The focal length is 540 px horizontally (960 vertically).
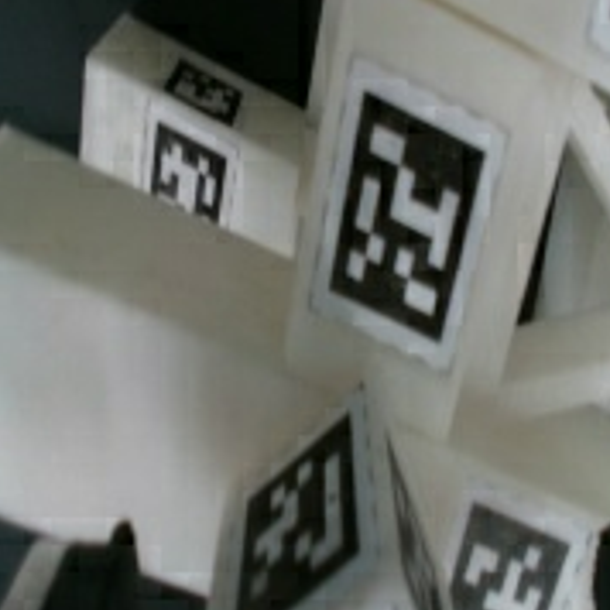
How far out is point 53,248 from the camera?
0.318 ft

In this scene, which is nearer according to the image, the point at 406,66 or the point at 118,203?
the point at 406,66

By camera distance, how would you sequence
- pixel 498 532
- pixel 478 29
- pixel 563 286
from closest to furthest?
pixel 478 29 → pixel 498 532 → pixel 563 286

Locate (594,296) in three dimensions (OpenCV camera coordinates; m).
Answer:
(0.089, -0.001, 0.164)

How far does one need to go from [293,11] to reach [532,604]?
0.120 metres

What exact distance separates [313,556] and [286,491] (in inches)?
0.55

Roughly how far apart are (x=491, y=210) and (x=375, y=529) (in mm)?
37

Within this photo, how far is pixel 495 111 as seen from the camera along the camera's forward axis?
0.084 meters

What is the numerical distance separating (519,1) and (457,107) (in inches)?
0.48

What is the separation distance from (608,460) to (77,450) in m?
0.105

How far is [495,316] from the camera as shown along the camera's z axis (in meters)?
0.100

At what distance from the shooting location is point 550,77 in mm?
87

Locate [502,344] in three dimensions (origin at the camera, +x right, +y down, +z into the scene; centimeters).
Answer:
(3.8, 0.4, 10.2)

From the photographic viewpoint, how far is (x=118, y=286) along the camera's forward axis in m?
0.096

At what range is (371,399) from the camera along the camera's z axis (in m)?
0.092

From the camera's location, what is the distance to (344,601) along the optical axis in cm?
6.8

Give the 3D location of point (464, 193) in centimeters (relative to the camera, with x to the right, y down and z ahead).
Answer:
(2.6, -1.0, 8.7)

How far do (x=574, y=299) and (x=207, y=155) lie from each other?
0.119 m

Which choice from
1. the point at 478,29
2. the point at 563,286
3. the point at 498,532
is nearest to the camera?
the point at 478,29

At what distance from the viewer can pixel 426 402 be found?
0.317ft

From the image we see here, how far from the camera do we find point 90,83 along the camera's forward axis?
0.513ft

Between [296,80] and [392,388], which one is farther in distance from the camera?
[296,80]
